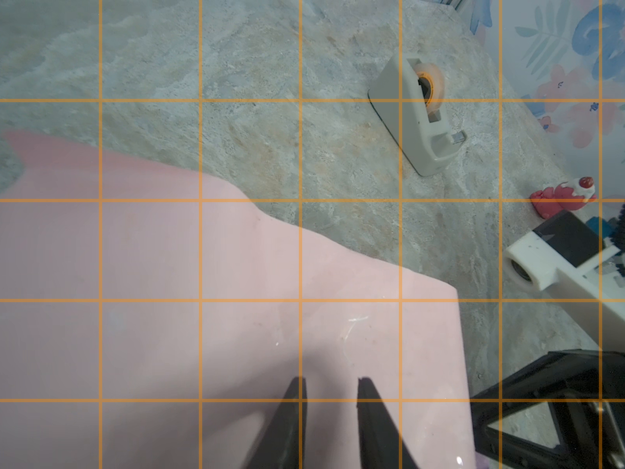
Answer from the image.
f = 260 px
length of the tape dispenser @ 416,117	12 cm.
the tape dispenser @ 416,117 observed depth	27 cm.
